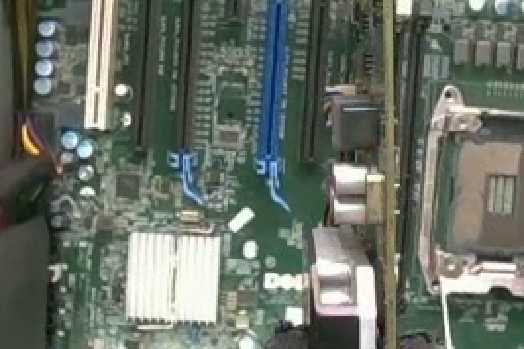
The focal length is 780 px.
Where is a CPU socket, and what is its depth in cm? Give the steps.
Location: (487, 232)
Edge pixels: (492, 288), (502, 110)
Size in pixels = √((502 − 492)² + (288 − 110)²) = 178 px
Actual size ≈ 8.7 cm
Distance from the camera = focal length × actual size ÷ size in pixels = 780 × 8.7 ÷ 178 = 38.1 cm
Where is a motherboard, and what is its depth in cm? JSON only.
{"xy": [195, 55], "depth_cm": 37.3}
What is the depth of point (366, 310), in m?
0.134
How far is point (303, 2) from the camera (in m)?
0.374
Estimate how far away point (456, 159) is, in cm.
37.9
